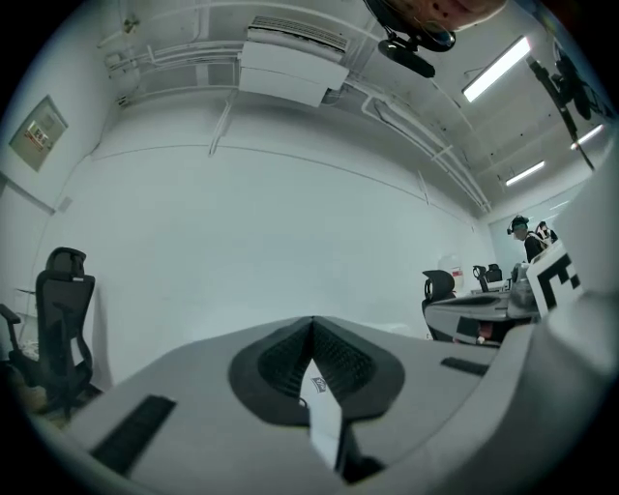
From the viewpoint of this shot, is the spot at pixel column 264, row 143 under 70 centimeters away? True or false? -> False
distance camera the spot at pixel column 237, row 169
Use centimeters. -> 88.5 centimeters, roughly.
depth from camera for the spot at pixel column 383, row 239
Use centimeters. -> It's about 118.5 centimeters away.
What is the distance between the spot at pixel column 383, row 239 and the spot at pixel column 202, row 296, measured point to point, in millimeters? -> Around 1357 millimeters.
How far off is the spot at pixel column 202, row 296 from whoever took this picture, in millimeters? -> Estimated at 649 millimeters.
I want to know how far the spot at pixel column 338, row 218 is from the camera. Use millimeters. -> The depth is 1065 millimeters.
